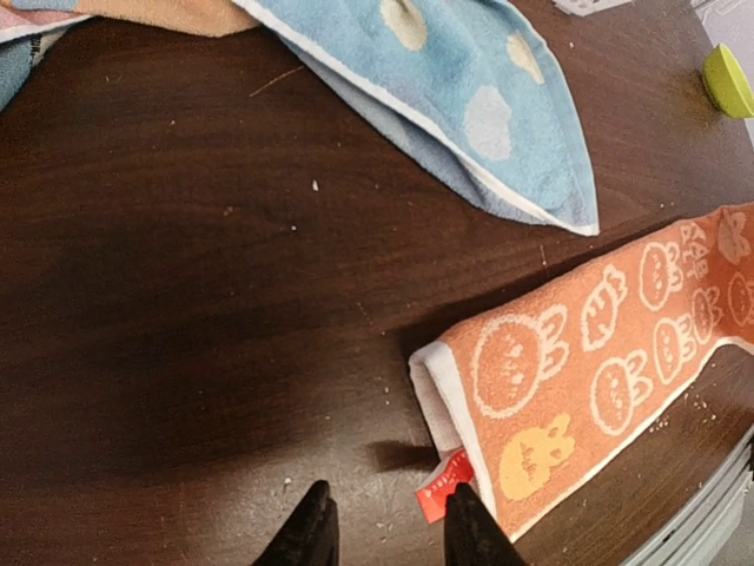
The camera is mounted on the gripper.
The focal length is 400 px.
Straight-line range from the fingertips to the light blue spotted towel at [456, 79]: 7.1 inches.
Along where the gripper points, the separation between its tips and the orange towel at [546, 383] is 3.6 inches.
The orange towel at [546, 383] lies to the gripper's right.
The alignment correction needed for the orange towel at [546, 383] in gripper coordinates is 3.2 inches right and 1.3 inches down.
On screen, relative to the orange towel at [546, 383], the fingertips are lower.
